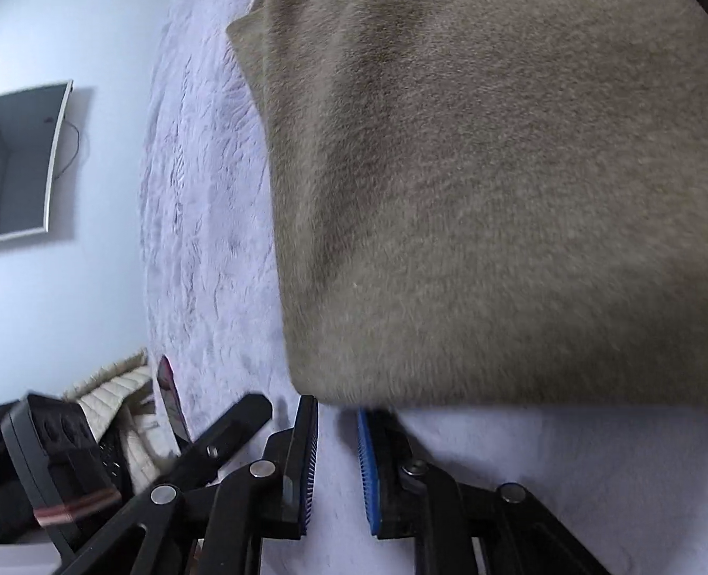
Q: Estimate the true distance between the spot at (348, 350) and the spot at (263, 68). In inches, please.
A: 5.8
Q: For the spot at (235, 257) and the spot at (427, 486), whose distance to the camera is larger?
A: spot at (235, 257)
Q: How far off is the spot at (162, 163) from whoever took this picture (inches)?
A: 14.7
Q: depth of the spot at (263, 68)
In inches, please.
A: 5.4
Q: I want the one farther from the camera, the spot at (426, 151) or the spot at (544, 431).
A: spot at (426, 151)
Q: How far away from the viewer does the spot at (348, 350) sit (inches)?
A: 4.2
